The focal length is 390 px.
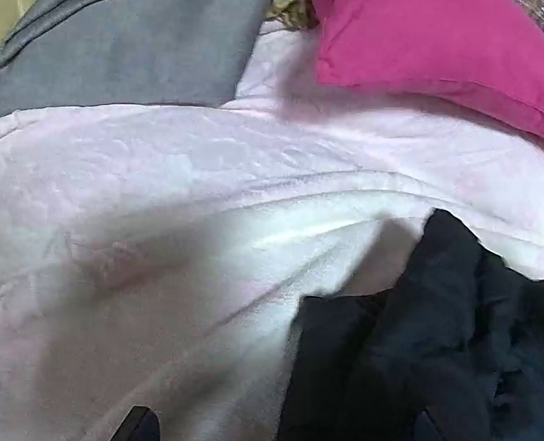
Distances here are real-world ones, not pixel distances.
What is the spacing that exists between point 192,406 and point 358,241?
16.2cm

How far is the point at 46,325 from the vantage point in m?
0.18

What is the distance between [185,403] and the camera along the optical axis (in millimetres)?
169

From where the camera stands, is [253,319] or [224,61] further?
[224,61]

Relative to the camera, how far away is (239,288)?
0.22m

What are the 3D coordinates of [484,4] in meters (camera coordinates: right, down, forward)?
(0.209, -0.239, 0.315)

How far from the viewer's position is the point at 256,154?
33.5 cm

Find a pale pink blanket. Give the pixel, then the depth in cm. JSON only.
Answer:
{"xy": [31, 255], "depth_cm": 21.5}

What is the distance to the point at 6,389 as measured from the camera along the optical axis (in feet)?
0.51

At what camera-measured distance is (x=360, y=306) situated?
18.2 centimetres

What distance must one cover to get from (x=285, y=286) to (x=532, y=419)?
0.514 feet

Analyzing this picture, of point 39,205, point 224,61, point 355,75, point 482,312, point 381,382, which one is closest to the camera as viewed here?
point 381,382

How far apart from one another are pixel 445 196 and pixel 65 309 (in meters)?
0.35

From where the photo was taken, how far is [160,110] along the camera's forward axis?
0.36m

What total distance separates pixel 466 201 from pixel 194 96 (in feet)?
0.98

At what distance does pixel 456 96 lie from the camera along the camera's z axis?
0.33 meters

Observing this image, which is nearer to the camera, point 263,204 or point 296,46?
point 263,204

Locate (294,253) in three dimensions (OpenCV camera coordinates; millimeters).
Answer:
(15, 21, 251)
